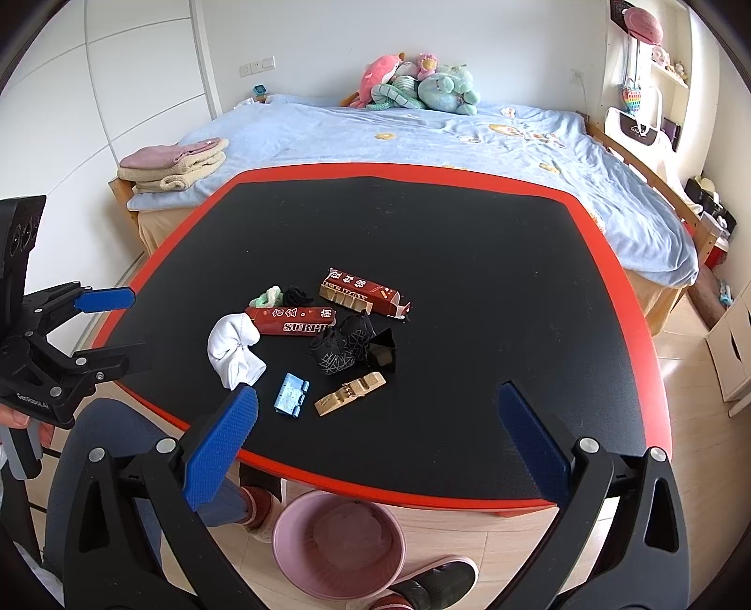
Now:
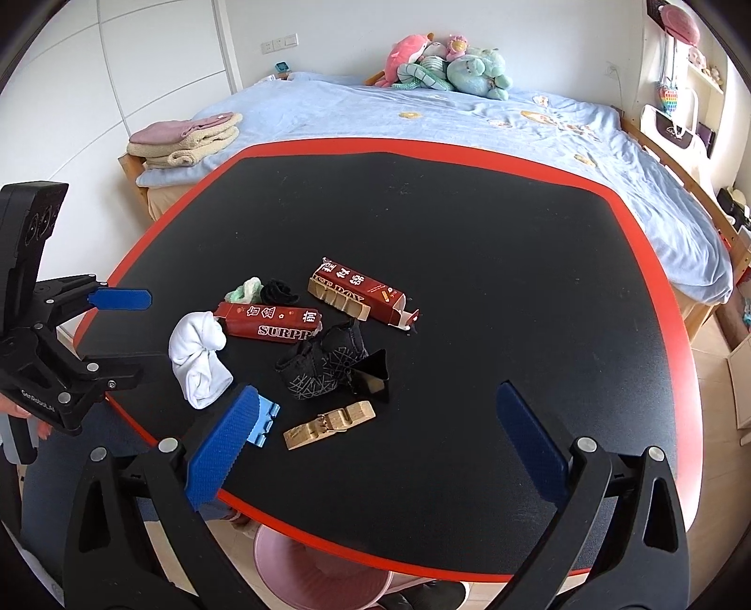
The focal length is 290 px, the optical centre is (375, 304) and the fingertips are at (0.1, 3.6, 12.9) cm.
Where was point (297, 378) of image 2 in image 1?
[326, 355]
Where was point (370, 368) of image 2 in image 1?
[382, 341]
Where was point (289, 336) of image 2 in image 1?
[311, 329]
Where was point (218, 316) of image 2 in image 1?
[250, 317]
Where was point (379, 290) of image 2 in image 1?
[379, 290]
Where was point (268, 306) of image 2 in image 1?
[290, 307]
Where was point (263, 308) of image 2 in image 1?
[286, 309]
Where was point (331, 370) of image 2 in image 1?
[350, 349]
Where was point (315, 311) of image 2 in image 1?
[330, 308]
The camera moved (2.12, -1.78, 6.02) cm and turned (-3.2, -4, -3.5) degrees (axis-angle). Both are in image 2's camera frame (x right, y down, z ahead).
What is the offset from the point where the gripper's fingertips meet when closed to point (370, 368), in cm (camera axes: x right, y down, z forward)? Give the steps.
In image 1: (382, 341)
Lens distortion: small
Without the rotation = (382, 341) rotated by (3.2, 4, 3.5) degrees = (400, 326)
Parallax in y = 326 - 368 = -42 px
Pixels from centre = 326 - 304 = 22 px
Depth = (focal length * move down - pixels from centre * move ahead) / parallax = (290 * (-1.78) - 22 * 6.02) / (-42) = (-516.2 - 132.44) / (-42) = -648.64 / (-42) = 15.4 cm
Right of the camera = (x - centre x) * depth / focal length = (370 - 375) * 15.4 / 290 = -0.3 cm
Down from the camera = (y - centre y) * depth / focal length = (368 - 304) * 15.4 / 290 = 3.4 cm
Offset = (right, down, depth) - fingertips = (-0.3, 3.4, 15.4) - (0.1, 3.6, 12.9) = (-0.4, -0.2, 2.5) cm
Between the fingers? no
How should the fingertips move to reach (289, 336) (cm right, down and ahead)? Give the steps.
In image 1: (311, 329)
Lens distortion: small
Without the rotation = (311, 329) rotated by (3.2, 4, 3.5) degrees = (331, 309)
Parallax in x = 331 - 289 = 42 px
Pixels from centre = 331 - 375 = -44 px
Depth = (focal length * move right - pixels from centre * move ahead) / parallax = (290 * 2.12 - (-44) * 6.02) / 42 = (614.8 - (-264.88)) / 42 = 879.68 / 42 = 20.9 cm
Right of the camera ≈ -6.4 cm
Down from the camera ≈ 2.4 cm
Offset = (right, down, depth) - fingertips = (-6.4, 2.4, 20.9) - (0.1, 3.6, 12.9) = (-6.5, -1.2, 8.0) cm
Between the fingers? no
